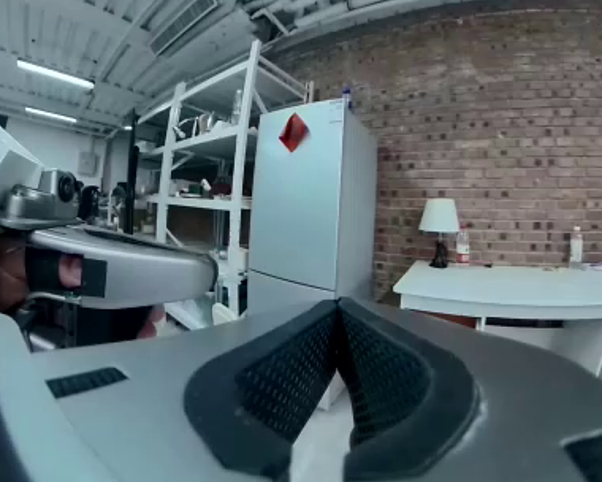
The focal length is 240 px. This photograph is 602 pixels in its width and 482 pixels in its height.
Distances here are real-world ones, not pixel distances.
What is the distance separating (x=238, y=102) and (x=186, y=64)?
1.777 meters

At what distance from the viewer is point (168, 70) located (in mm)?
2692

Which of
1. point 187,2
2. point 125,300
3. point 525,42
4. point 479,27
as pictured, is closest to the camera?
point 125,300

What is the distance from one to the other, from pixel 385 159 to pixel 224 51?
2.000 metres

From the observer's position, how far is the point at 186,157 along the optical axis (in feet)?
6.173

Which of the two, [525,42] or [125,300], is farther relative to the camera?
[525,42]

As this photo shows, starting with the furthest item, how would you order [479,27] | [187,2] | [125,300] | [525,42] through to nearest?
[187,2]
[479,27]
[525,42]
[125,300]

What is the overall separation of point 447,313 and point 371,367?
92.1 centimetres

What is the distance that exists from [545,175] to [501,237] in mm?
433

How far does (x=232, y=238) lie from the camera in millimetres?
1279

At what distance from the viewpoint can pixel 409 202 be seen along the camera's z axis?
4.409 feet

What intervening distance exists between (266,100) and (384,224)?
1253mm

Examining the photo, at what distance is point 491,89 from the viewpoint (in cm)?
93.7

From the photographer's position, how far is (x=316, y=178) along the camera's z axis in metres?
1.012

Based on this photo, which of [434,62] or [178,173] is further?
[178,173]

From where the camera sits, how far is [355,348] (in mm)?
102

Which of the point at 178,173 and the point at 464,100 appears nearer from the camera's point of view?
the point at 464,100

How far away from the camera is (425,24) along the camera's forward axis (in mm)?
1068

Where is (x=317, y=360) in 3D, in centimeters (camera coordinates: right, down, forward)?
(0.6, 5.1, 10.1)

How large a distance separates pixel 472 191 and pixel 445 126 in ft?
1.402

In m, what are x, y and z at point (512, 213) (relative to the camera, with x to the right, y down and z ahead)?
(1.143, -0.091, 1.008)

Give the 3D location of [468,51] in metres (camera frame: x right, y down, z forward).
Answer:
(1.039, -1.145, 0.958)

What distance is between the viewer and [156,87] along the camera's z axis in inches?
126.73
